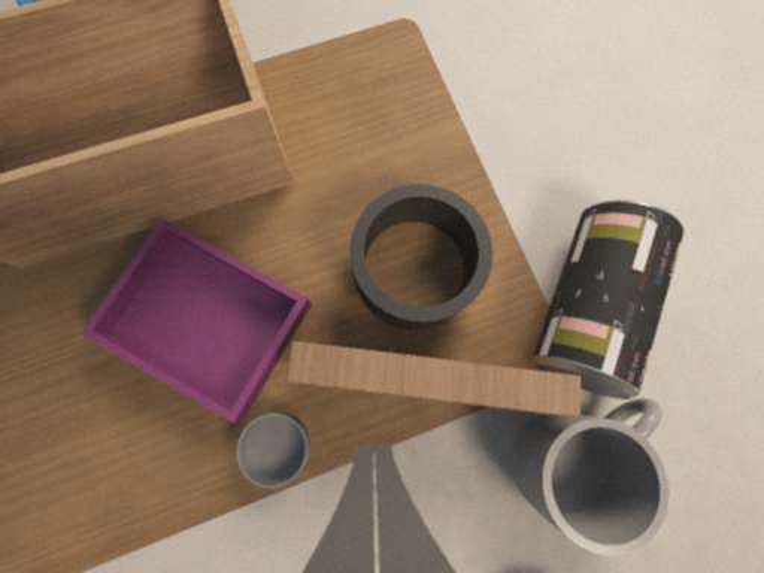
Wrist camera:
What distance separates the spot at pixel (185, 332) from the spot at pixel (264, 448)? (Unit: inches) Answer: ~3.9 in
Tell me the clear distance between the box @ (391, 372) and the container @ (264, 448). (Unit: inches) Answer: ~0.9 in
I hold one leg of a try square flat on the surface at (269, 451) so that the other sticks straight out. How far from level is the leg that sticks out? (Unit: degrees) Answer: ~90 deg
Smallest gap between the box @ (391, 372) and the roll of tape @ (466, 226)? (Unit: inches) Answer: ~0.9 in
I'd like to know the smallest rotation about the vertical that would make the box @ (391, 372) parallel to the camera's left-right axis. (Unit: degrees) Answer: ~7 deg
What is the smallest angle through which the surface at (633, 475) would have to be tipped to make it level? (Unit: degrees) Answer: ~89 deg
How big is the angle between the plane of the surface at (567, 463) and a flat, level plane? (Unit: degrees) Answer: ~0 deg
